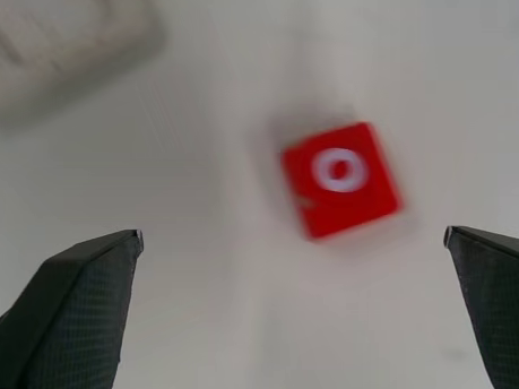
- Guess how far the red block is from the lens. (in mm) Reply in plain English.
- It's 152mm away.
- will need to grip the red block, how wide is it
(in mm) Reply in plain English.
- I'd estimate 33mm.
